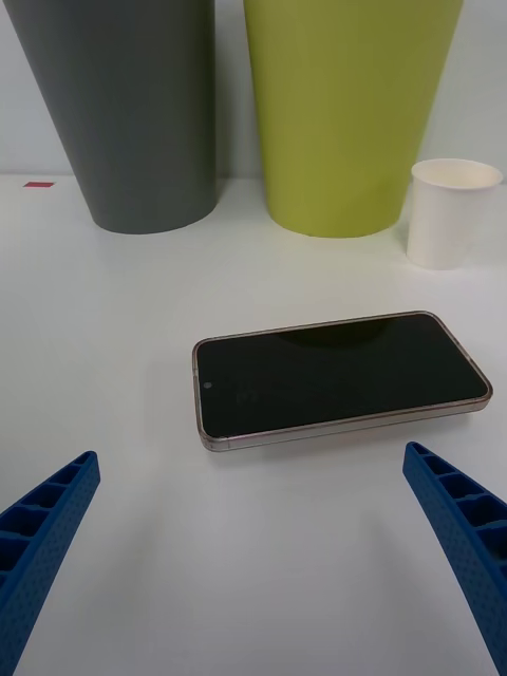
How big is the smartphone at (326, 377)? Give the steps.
Real span ~ 16.3 cm
Edges: (195, 398), (468, 355)
Apparent span = sqrt((468 - 195)**2 + (398 - 355)**2) = 276 px
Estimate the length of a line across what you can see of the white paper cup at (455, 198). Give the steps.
Real span ~ 9.7 cm
Edges: (451, 267), (458, 160)
Apparent span = sqrt((458 - 451)**2 + (267 - 160)**2) = 107 px
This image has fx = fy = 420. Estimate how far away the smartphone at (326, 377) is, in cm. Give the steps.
Depth = focal length * real span / apparent span = 420 * 16.3 / 276 = 24.8 cm
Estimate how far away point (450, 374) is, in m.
0.236
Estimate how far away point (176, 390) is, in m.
0.287
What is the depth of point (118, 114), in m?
0.381
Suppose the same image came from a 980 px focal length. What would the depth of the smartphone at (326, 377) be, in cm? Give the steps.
Depth = focal length * real span / apparent span = 980 * 16.3 / 276 = 57.9 cm
